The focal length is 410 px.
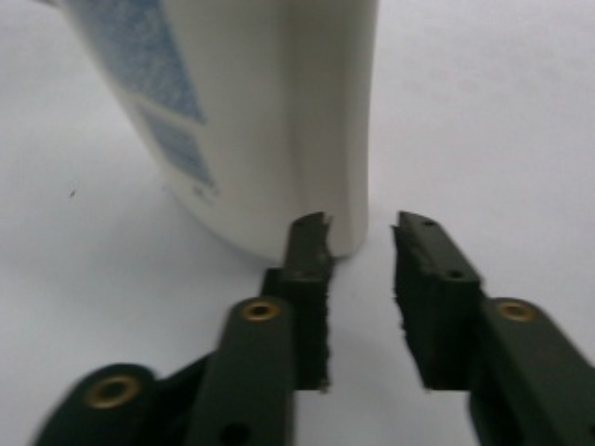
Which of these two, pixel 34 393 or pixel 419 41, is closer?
pixel 34 393

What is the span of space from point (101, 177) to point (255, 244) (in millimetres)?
93

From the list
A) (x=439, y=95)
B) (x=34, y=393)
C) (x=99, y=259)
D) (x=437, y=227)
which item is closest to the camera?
(x=437, y=227)

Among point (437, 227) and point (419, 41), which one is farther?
point (419, 41)

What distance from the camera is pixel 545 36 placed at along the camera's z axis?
22.1cm

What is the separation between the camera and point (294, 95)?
0.099 meters

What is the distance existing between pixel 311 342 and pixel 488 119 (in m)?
0.170

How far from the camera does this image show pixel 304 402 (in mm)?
147

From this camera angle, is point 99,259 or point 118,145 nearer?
point 99,259

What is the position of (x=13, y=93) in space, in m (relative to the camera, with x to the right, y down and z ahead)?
(-0.157, -0.072, 0.235)

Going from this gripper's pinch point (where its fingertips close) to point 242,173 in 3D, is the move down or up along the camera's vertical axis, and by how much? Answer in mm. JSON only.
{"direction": "up", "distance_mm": 21}

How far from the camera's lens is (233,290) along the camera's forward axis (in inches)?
6.69

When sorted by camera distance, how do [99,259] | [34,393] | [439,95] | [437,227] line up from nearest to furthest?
[437,227] < [34,393] < [99,259] < [439,95]

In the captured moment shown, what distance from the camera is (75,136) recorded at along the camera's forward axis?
0.713 feet

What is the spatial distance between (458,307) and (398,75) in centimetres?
17.5

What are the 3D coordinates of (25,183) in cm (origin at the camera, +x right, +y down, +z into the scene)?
(-13.2, -2.0, 20.6)

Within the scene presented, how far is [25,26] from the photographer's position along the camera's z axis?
263 mm

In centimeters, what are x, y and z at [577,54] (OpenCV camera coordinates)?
(15.6, -9.4, 21.3)

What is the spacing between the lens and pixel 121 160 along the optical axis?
207mm

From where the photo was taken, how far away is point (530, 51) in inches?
8.56

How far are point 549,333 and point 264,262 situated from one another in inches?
4.86

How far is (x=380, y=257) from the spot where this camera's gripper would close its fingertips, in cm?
6.2

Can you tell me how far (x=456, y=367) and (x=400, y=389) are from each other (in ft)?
0.249

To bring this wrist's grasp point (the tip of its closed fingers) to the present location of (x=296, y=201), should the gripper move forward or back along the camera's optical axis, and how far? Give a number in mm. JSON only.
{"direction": "forward", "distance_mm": 20}

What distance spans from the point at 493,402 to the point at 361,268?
0.103 m

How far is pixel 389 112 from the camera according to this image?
0.675ft

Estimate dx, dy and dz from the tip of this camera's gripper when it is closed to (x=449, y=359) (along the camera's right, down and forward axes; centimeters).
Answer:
(1.3, 2.0, -3.4)
